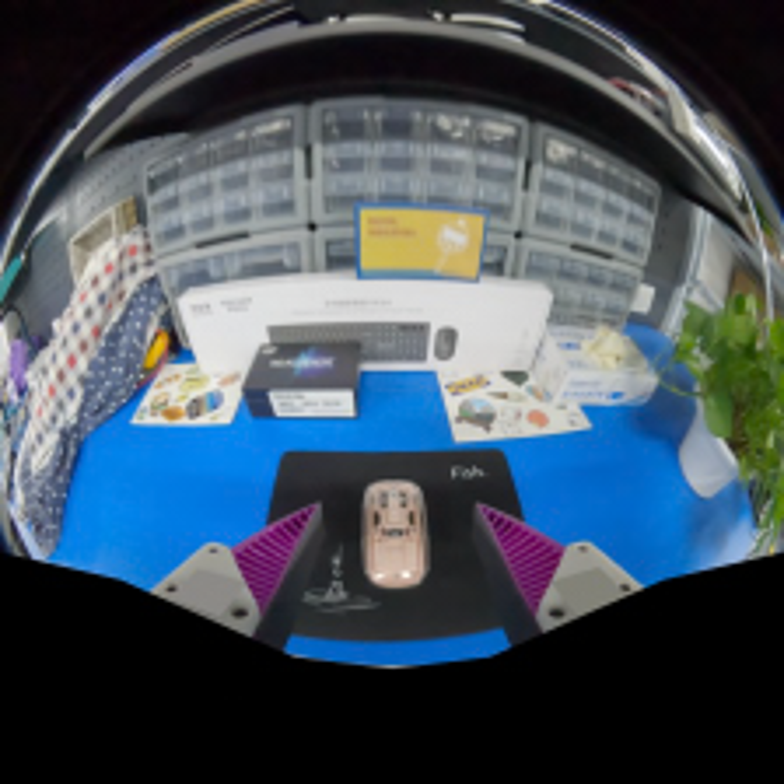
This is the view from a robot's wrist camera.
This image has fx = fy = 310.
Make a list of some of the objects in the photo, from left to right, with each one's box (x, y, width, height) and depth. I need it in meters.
1. sticker sheet: [133, 364, 109, 63]; 0.404 m
2. clear plastic drawer cabinet: [147, 108, 161, 148]; 0.306 m
3. clear plastic drawer cabinet: [158, 231, 154, 115]; 0.388 m
4. white keyboard box: [178, 273, 375, 101]; 0.402 m
5. black box: [242, 343, 118, 73]; 0.361 m
6. black mouse pad: [270, 452, 252, 188]; 0.218 m
7. clear plastic drawer cabinet: [312, 98, 216, 133]; 0.294 m
8. clear plastic drawer cabinet: [315, 224, 203, 52]; 0.385 m
9. yellow box: [357, 206, 129, 74]; 0.324 m
10. pink computer mouse: [360, 480, 70, 108]; 0.250 m
11. sticker sheet: [438, 371, 154, 70]; 0.402 m
12. clear plastic drawer cabinet: [514, 238, 130, 91]; 0.428 m
13. white tissue box: [532, 326, 126, 80]; 0.378 m

